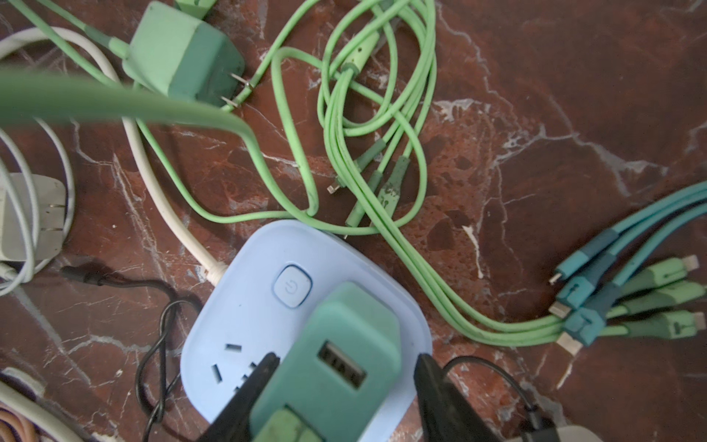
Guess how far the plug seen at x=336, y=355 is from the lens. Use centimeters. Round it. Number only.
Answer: 6
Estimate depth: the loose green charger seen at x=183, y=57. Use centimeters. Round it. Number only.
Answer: 13
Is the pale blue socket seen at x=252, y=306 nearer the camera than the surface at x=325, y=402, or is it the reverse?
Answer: surface at x=325, y=402
